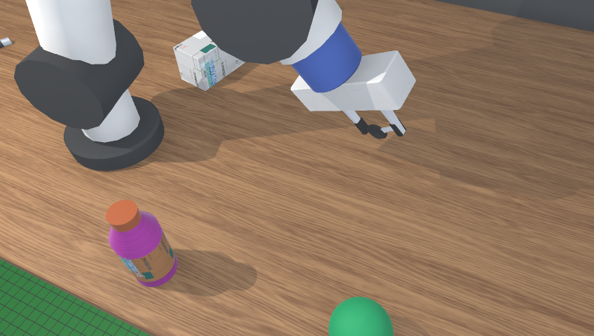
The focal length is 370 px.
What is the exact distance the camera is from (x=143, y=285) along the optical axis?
0.44 meters

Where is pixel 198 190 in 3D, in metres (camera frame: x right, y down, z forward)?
(-0.144, 0.032, 0.536)

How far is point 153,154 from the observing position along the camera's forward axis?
57.9 cm

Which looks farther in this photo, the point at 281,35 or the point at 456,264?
the point at 456,264

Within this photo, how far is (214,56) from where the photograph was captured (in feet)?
2.16

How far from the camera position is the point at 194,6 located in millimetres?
326

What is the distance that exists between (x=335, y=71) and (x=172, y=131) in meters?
0.34

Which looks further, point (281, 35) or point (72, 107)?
point (72, 107)

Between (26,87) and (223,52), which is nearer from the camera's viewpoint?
(26,87)

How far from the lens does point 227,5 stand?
12.57 inches

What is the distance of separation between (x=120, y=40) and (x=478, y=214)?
0.55 m

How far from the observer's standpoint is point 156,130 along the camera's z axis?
57.0cm

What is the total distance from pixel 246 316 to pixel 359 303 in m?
0.14

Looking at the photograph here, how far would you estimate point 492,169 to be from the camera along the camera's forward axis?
0.57 meters

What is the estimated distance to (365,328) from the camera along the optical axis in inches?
13.86

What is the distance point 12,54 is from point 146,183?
0.48 metres

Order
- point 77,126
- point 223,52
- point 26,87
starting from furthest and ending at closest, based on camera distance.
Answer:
point 223,52 → point 77,126 → point 26,87

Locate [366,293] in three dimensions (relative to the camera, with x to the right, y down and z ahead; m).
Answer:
(0.084, 0.152, 0.441)

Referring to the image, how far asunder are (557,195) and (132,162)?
0.64m

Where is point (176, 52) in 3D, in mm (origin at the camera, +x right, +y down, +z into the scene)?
(-216, -206, 656)

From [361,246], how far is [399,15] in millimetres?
634

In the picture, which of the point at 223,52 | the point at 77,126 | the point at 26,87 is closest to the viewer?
the point at 26,87

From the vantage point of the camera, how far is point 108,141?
0.55m
